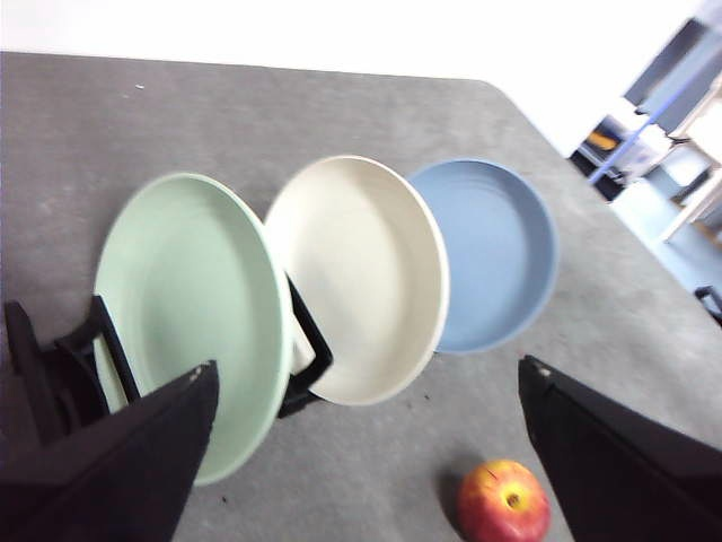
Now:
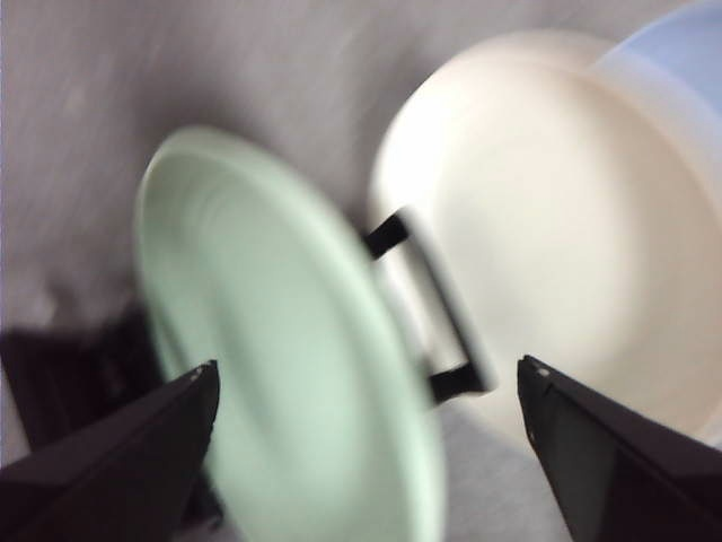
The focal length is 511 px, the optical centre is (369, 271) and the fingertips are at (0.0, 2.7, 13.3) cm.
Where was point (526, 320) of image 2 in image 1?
[347, 324]
